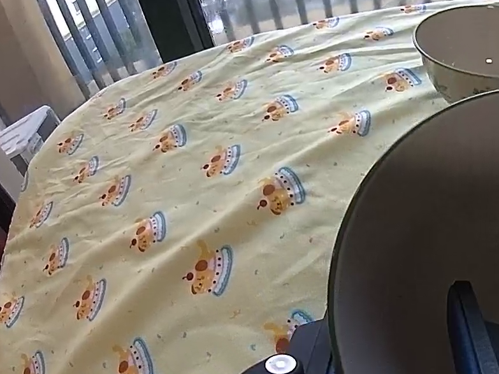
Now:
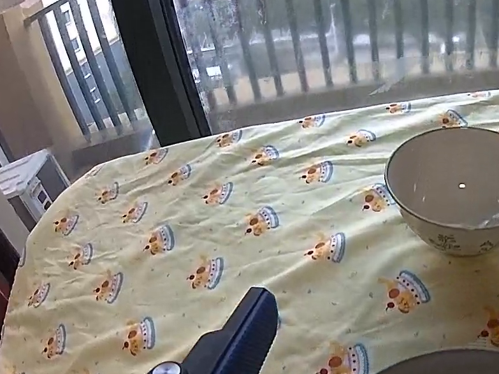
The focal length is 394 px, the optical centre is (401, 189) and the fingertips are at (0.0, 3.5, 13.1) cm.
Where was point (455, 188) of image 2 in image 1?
[483, 63]
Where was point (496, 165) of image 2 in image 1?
out of view
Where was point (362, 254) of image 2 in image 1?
[388, 127]
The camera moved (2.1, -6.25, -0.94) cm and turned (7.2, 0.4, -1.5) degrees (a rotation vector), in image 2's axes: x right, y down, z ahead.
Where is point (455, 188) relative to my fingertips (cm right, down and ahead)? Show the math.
Match in image 1: (483, 63)
Lens distortion: too large to triangulate
Estimated depth ≈ 32.4 cm
Right of the camera = (x - centre x) × depth / focal length = (455 - 401) × 32.4 / 394 = 4.4 cm
Down from the camera = (y - centre y) × depth / focal length = (188 - 189) × 32.4 / 394 = -0.1 cm
From the fingertips = (right, down, depth) - fingertips = (4.4, -0.1, 32.4) - (0.0, 3.5, 13.1) = (4.4, -3.6, 19.3) cm
Between the fingers? no
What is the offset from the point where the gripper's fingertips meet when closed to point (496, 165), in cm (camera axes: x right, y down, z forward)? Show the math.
Match in image 1: out of view, so can't triangulate
Estimated depth ≈ 32.1 cm
Right of the camera ≈ 7.9 cm
Down from the camera ≈ -2.0 cm
From the fingertips = (right, down, depth) - fingertips = (7.9, -2.0, 32.1) - (0.0, 3.5, 13.1) = (7.9, -5.5, 19.0) cm
Between the fingers? no
